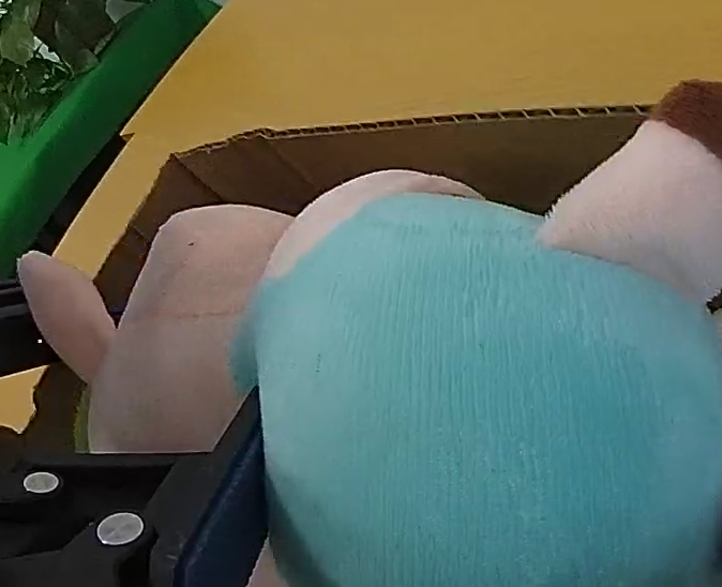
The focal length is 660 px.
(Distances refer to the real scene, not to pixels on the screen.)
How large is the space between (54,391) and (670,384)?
0.683 ft

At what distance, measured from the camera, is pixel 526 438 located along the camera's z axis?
0.080m

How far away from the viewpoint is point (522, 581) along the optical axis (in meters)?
0.077

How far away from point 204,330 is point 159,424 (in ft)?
0.083

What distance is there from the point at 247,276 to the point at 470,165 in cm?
5.8

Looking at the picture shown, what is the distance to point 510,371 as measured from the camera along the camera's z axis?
82mm

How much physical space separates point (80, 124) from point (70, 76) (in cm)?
18.2

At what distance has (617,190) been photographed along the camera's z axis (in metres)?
0.087

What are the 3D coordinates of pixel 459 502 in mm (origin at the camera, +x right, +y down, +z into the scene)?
(12, 27, 80)

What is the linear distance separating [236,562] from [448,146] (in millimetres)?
103

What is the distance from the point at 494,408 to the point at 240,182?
0.164 m

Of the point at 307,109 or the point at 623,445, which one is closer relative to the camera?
the point at 623,445

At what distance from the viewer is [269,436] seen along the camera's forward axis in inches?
4.03

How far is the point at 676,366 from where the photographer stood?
0.082 meters

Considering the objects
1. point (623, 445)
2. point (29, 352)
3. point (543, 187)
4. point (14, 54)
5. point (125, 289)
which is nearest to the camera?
point (623, 445)

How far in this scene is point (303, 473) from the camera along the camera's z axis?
95 millimetres

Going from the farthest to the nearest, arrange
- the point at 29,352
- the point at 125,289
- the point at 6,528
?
the point at 125,289 → the point at 29,352 → the point at 6,528

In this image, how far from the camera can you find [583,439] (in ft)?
0.259

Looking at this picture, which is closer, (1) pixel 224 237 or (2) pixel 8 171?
(1) pixel 224 237

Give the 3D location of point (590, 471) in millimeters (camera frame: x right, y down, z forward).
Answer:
(28, 23, 78)

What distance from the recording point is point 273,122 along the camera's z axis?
1.363 feet

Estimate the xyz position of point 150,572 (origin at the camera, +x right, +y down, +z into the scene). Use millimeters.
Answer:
(-29, 37, 79)

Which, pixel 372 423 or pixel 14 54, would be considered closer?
pixel 372 423
